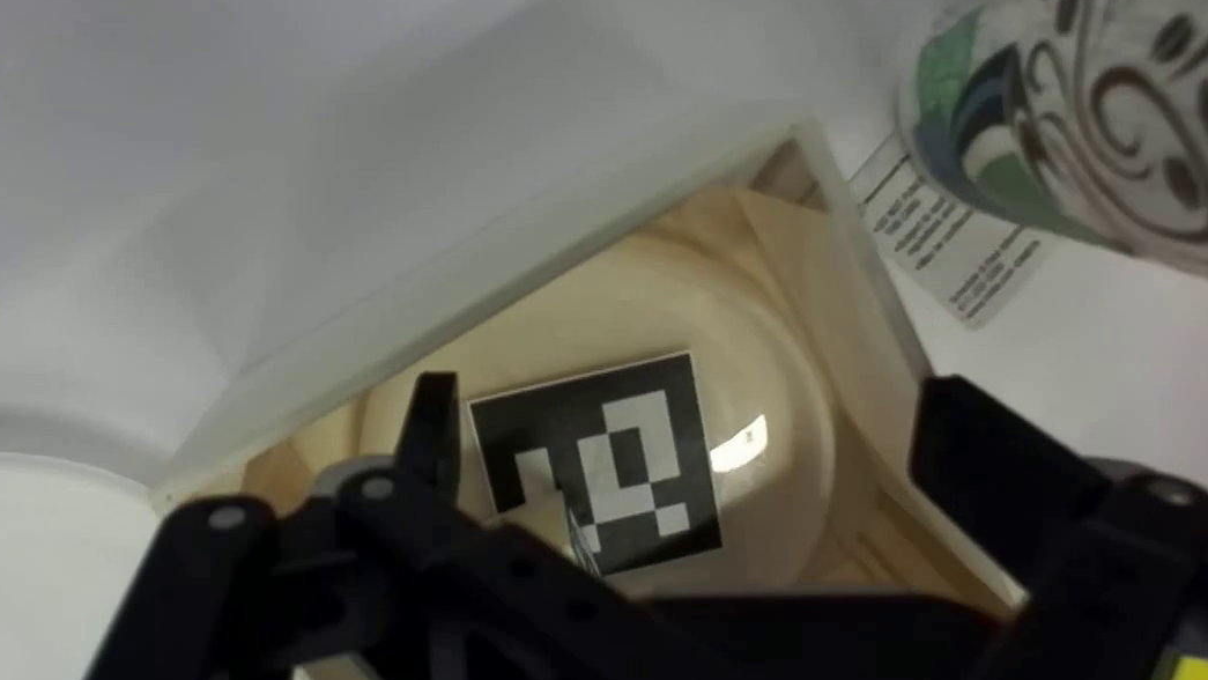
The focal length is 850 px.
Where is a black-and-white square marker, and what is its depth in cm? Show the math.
Location: (594, 437)
Endpoints: (492, 498), (707, 450)
Span in pixels = sqrt((707 - 492)**2 + (498 - 450)**2) = 220 px
Real span ~ 5.5 cm
Depth = focal length * real span / span in pixels = 850 * 5.5 / 220 = 21.2 cm
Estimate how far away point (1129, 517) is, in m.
0.105
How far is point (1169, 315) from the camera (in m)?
0.217
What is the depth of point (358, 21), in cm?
18.2
